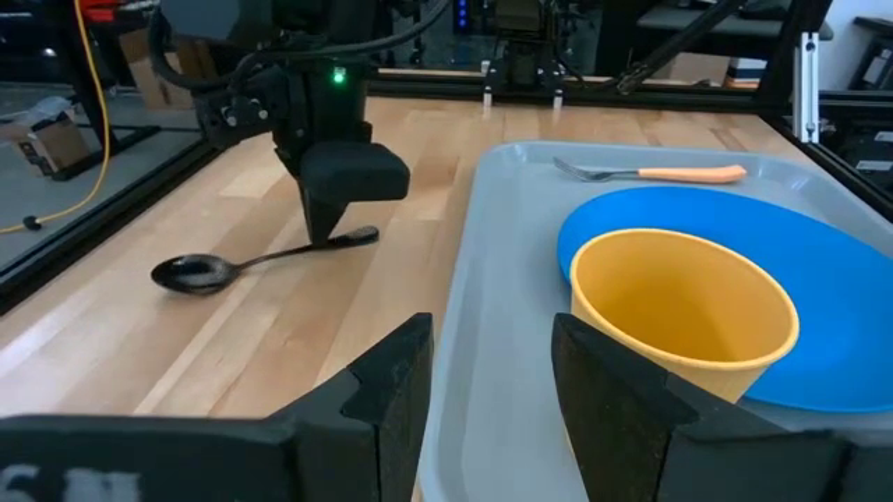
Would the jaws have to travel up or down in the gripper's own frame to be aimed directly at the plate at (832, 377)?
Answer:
down
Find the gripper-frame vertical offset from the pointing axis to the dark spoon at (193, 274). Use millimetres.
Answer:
down: 75 mm
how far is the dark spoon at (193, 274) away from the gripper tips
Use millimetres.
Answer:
309 mm
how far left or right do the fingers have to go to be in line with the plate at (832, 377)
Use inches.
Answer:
right: 8.2 in
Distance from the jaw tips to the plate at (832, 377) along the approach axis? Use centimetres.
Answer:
12.2 cm
